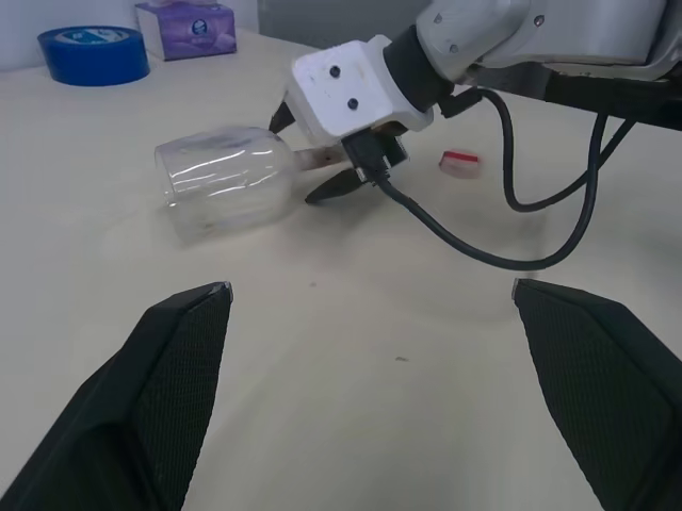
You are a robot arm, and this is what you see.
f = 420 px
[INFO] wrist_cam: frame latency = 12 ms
Operator: the depth at the small red-and-white cap at [460, 160]?
Robot: approximately 40.0 centimeters
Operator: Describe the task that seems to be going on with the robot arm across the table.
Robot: The robot arm seems to be gripping or handling a clear container by its narrow end.
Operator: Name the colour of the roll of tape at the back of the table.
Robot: The roll of tape is blue.
Operator: Depth-wise, the surface at [252, 191] or the surface at [367, 66]: which comes first?
Robot: the surface at [367, 66]
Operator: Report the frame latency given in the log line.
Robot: The frame latency is 12 ms.
Operator: Camera distance of the surface at [348, 190]?
Robot: approximately 31.2 centimeters
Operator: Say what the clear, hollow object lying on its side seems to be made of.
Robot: Clear glass or plastic
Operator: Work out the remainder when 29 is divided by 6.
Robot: Five
